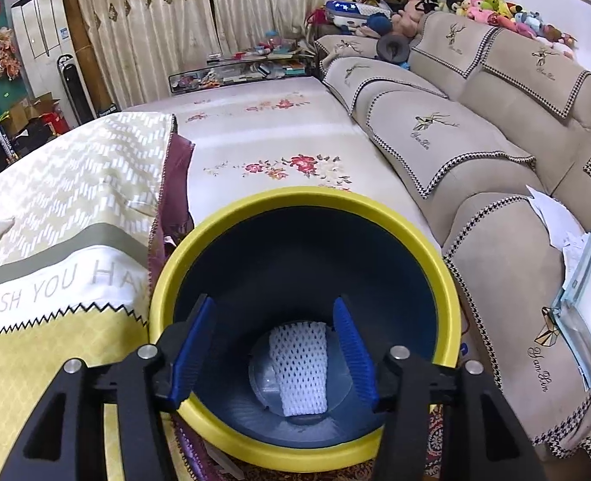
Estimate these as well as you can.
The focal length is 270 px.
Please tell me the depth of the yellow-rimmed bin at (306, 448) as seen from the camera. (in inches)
4.9
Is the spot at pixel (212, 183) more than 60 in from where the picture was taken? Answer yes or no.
No.
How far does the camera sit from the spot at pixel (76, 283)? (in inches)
5.1
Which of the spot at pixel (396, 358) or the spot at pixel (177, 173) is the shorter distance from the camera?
spot at pixel (396, 358)
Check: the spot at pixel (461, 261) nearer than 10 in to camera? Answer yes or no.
No.
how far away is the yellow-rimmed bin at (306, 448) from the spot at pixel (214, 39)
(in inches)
111.5
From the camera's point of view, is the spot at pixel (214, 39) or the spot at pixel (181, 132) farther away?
spot at pixel (214, 39)
